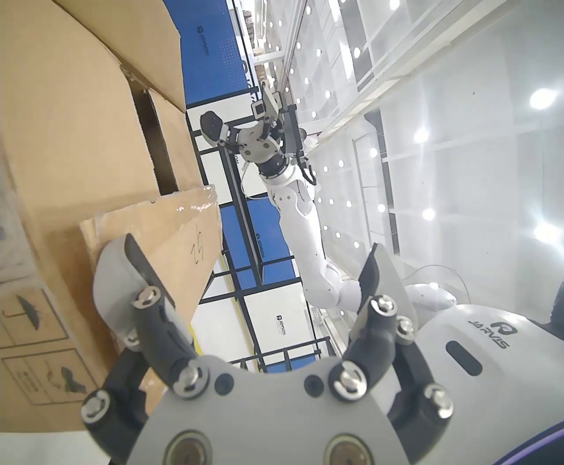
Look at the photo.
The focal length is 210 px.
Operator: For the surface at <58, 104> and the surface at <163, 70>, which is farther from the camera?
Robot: surface at <163, 70>
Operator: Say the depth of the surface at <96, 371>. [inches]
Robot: 3.7
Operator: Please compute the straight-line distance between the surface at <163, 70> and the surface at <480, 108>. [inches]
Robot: 168.9
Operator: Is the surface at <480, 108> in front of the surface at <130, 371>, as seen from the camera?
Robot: Nope
